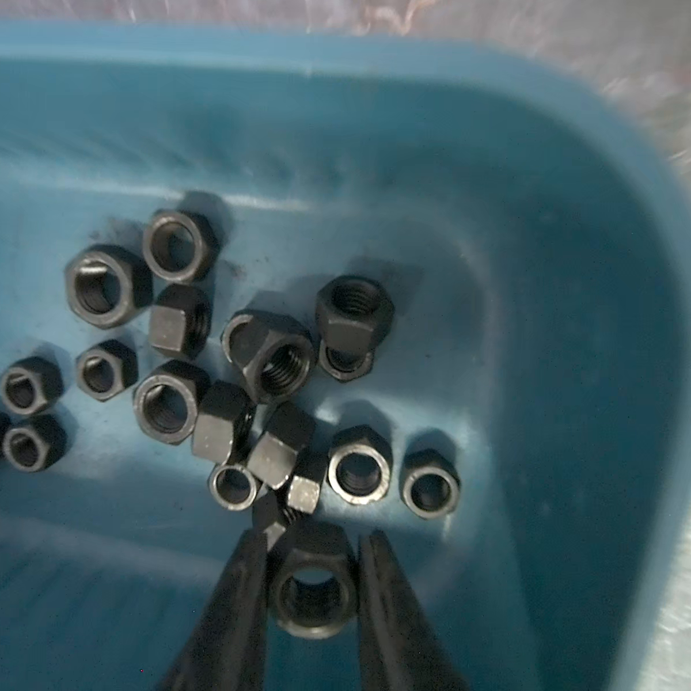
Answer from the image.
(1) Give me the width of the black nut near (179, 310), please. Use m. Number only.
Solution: 0.018
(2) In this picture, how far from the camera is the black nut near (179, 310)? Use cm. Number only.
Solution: 11.6
